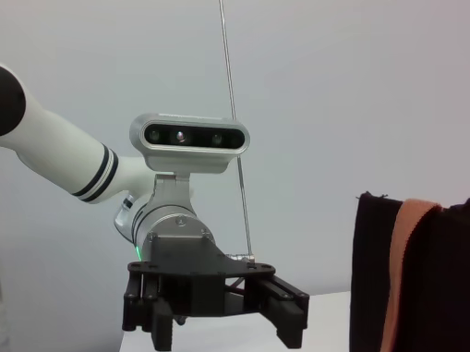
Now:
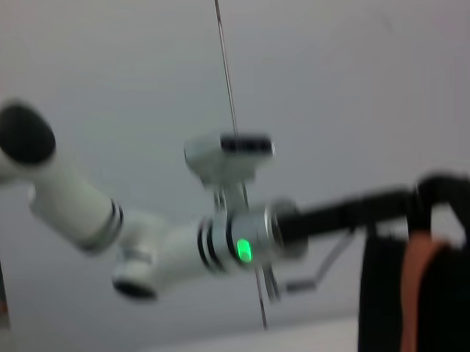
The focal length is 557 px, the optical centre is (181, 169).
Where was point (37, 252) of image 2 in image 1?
[30, 217]
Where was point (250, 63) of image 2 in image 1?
[249, 29]
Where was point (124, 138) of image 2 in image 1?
[119, 103]
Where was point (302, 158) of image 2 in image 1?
[299, 127]
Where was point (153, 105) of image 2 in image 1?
[150, 70]
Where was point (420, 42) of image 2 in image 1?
[422, 12]
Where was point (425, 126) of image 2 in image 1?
[424, 97]
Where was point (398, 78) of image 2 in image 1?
[398, 48]
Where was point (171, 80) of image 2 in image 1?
[168, 45]
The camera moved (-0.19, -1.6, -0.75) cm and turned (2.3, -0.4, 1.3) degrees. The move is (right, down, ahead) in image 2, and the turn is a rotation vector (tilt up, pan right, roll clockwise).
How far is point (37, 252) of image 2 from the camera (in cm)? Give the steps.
Match in image 1: (30, 217)
Lens distortion: small
Corrected for the turn = (30, 217) rotated by (-2.3, 0.4, -1.3) degrees = (35, 243)
Disparity in y = 243 - 252 = -9 px, too small to triangulate
Estimated depth ≈ 85.5 cm
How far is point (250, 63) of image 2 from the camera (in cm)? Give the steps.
Match in image 1: (249, 29)
Lens distortion: small
Corrected for the turn = (249, 29) rotated by (-2.3, 0.4, -1.3) degrees = (249, 51)
Disparity in y = 51 - 63 = -12 px
Pixels from centre = 51 - 169 = -118 px
Depth = (focal length × move down - pixels from centre × move ahead) / disparity = (557 × (-1.6) - (-118) × (-0.75)) / (-12) = (-891.2 - 88.5) / (-12) = -979.7 / (-12) = 81.6 cm
